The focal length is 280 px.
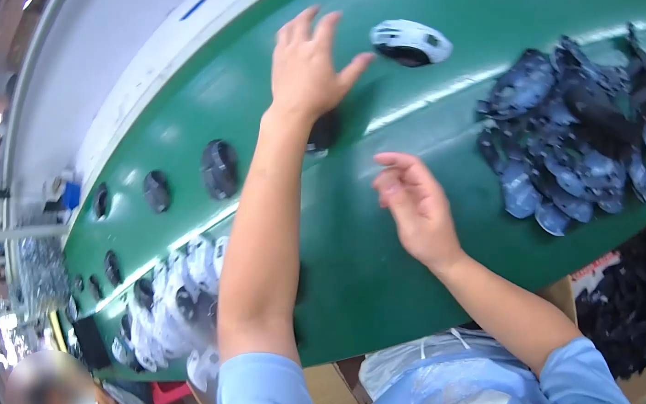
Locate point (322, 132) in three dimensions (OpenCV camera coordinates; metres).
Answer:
(-0.002, -0.102, 0.407)

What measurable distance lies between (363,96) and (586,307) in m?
0.66

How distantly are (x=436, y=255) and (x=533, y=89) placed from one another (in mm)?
264

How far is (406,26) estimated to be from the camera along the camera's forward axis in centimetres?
35.0

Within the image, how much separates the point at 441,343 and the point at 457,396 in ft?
0.39

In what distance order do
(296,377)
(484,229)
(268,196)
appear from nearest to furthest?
(296,377), (268,196), (484,229)

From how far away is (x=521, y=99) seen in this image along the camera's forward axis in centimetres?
29.4

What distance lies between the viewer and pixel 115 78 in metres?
0.74

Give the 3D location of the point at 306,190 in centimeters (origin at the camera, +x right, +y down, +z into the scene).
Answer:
(-2.5, -1.7, 42.3)

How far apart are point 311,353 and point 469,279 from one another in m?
0.28

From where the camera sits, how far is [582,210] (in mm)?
248

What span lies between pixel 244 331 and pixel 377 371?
1.101 feet

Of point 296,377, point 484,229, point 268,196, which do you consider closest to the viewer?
point 296,377

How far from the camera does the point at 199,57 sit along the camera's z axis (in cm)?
54.6

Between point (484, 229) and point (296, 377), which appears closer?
point (296, 377)

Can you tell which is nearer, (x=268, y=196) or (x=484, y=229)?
(x=268, y=196)

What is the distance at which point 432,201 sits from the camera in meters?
0.28

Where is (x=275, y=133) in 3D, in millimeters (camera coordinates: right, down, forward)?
(-52, -75, 299)

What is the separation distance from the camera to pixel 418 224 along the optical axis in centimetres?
28.1

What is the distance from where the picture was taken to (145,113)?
0.63 meters

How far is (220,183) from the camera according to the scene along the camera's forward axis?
47.6 cm

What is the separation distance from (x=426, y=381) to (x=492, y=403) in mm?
106
